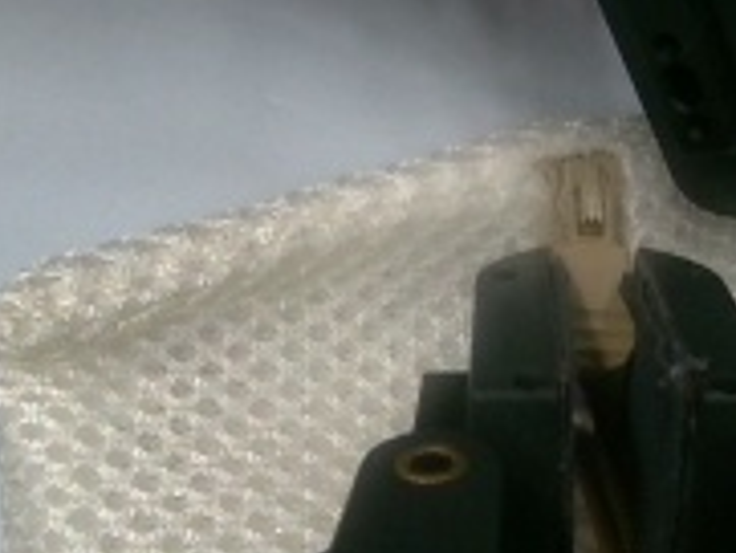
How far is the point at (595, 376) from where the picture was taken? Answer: The point at (595, 376) has a depth from the camera of 9.3 centimetres.
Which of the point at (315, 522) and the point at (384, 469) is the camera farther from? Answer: Of the two, the point at (315, 522) and the point at (384, 469), the farther is the point at (315, 522).
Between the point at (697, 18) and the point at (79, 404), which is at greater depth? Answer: Comparing how far the point at (697, 18) and the point at (79, 404) are from the camera, the farther is the point at (79, 404).
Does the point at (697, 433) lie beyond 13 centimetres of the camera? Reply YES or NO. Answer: NO
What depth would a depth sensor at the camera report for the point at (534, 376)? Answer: In camera coordinates, the point at (534, 376) has a depth of 7.7 centimetres.
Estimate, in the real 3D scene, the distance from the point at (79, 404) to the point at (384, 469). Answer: Taking depth into account, the point at (79, 404) and the point at (384, 469) are 6.3 centimetres apart.
